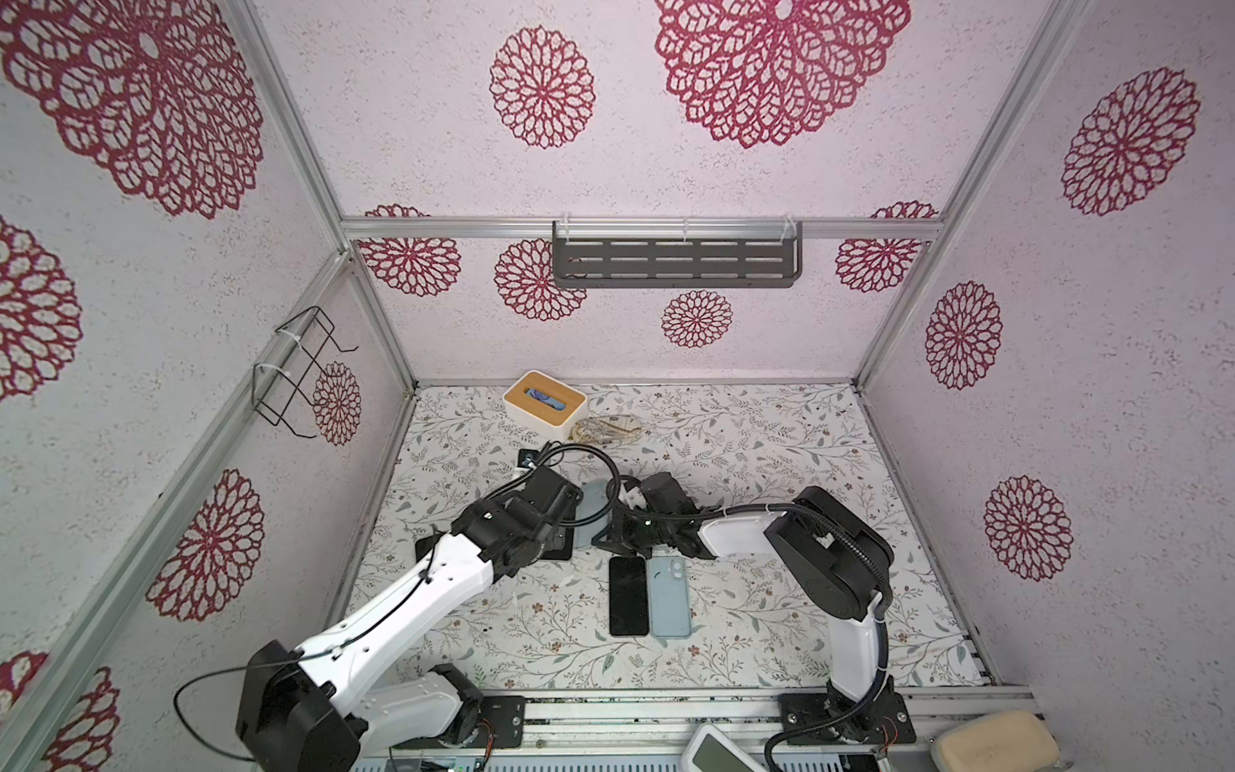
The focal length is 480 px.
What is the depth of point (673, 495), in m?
0.785
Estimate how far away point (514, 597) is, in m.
0.887
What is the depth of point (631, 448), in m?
1.106
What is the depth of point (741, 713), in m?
0.778
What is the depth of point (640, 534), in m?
0.842
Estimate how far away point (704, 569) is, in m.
0.924
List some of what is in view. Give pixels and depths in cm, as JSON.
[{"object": "black phone with screen", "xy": [630, 601], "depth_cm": 87.1}, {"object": "black wire rack", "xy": [274, 388], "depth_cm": 73.9}, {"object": "white tissue box wooden lid", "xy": [537, 403], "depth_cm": 112.0}]
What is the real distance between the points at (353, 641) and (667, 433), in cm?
81.6
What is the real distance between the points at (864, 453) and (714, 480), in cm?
36.4
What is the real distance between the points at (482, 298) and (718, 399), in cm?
61.4
